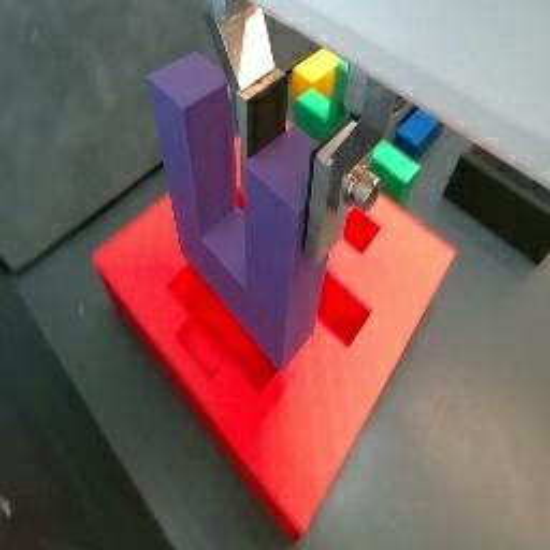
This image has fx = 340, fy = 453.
What distance separates the point at (233, 338) from the camera in mm? Number only.
279
Need the camera-distance difference: the point at (71, 190) minus the point at (304, 175). Answer in mm. Number only.
219
What's the distance between the point at (71, 190) and the point at (190, 527) in mm? Number only.
281
Between the point at (190, 527) and the point at (125, 370), how much farther out is the latter in mm? Number only.
53
How far from the camera would you say the point at (319, 239) is in mm? Number only.
130
